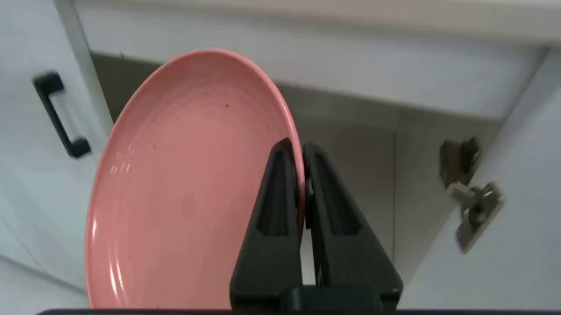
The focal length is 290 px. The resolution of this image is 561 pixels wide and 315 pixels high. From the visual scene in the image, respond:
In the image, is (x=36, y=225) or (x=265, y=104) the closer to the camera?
(x=265, y=104)

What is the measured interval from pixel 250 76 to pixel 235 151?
0.040 m

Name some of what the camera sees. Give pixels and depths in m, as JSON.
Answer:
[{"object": "black handle", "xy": [56, 117], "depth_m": 0.303}, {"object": "pink plate", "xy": [189, 178], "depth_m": 0.168}]

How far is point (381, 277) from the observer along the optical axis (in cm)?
6.6

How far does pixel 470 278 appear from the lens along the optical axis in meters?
0.211

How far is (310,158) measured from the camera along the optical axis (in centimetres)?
10.4

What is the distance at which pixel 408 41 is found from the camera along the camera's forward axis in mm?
156

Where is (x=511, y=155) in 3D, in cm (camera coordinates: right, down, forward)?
(15.1, -0.2, 18.2)

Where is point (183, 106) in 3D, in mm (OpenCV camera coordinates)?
(-56, -31, 170)

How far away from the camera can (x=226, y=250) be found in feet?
0.474

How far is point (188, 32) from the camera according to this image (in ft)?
0.666

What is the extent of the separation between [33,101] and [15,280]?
753 mm

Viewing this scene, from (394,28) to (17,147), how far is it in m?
0.507

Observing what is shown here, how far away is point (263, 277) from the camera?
65 mm

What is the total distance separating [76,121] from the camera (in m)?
0.315

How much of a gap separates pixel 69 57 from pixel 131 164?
159mm

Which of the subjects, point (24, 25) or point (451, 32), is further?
point (24, 25)

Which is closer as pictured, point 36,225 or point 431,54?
point 431,54
